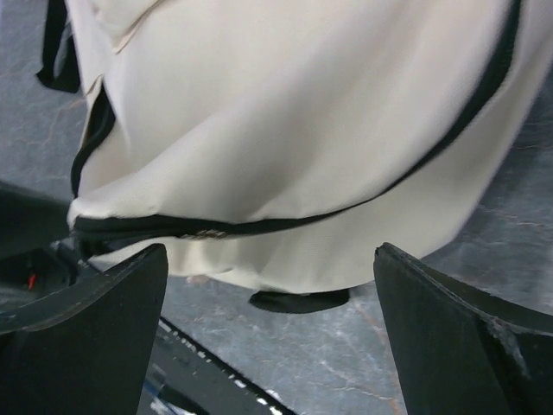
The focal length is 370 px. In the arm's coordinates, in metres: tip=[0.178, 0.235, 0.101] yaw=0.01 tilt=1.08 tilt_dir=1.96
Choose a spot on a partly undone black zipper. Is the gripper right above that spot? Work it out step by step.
Partly undone black zipper: at (94, 231)
Going straight down, the gripper lands at: (341, 246)
Gap right in the image ~ -0.055 m
Gap up in the image ~ 0.009 m
Image right, in the arm's axes = (cos(yaw), sin(yaw)) = (cos(0.01), sin(0.01)) = (1.000, 0.010)
Image up, in the arm's axes = (-sin(yaw), cos(yaw)) = (-0.010, 1.000)
Move = gap right * image right + gap up * image up = -0.055 * (1.000, 0.010) + 0.009 * (-0.010, 1.000) = (-0.055, 0.008) m
New position = tip + move = (0.178, 0.235) + (-0.055, 0.008) = (0.123, 0.243) m
Distance to move = sqrt((-0.055)**2 + 0.008**2) = 0.056 m
Lined up (within 0.02 m)? 0.056 >= 0.02, so no
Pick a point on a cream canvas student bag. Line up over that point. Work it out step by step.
Cream canvas student bag: at (305, 123)
Going straight down, the gripper lands at: (341, 246)
Gap right in the image ~ 0.015 m, ignoring height (the point only appears left of the landing spot because of the viewpoint)
Gap up in the image ~ 0.051 m
Image right, in the arm's axes = (cos(yaw), sin(yaw)) = (cos(0.01), sin(0.01)) = (1.000, 0.010)
Image up, in the arm's axes = (-sin(yaw), cos(yaw)) = (-0.010, 1.000)
Move = gap right * image right + gap up * image up = 0.015 * (1.000, 0.010) + 0.051 * (-0.010, 1.000) = (0.014, 0.051) m
New position = tip + move = (0.178, 0.235) + (0.014, 0.051) = (0.192, 0.286) m
Distance to move = sqrt(0.014**2 + 0.051**2) = 0.053 m
Lined up already (within 0.02 m)? 0.053 >= 0.02, so no
